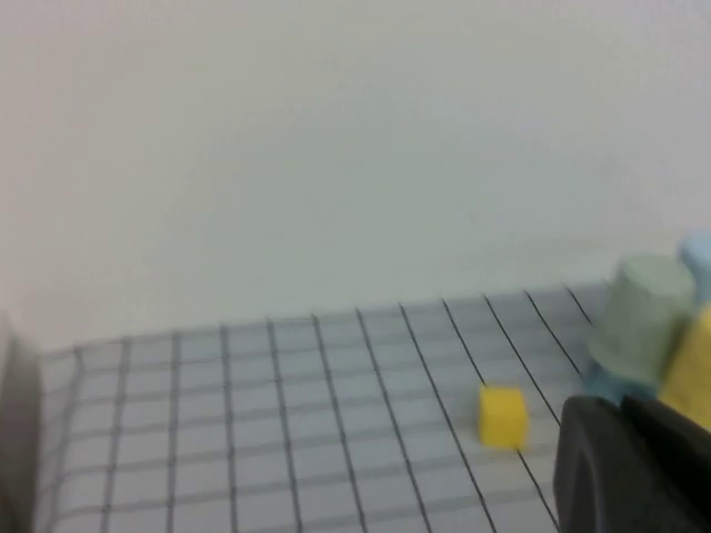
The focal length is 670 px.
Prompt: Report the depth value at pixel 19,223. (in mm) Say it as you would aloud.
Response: Six hundred thirty-nine millimetres.

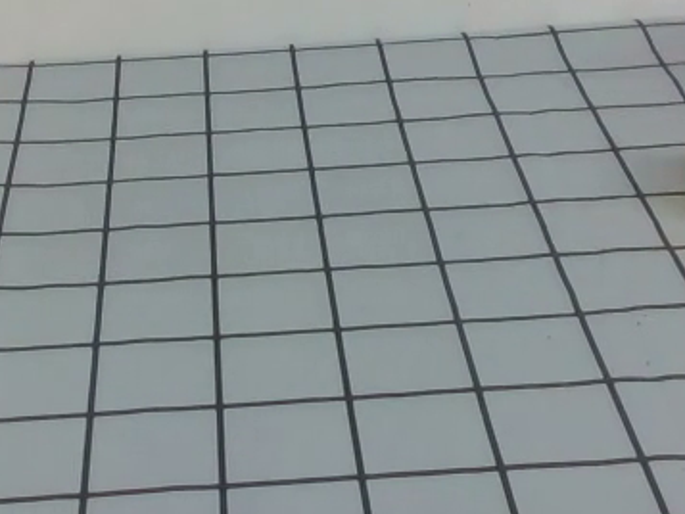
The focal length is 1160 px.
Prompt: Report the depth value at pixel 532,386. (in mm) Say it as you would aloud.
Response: Four hundred seventy-seven millimetres.

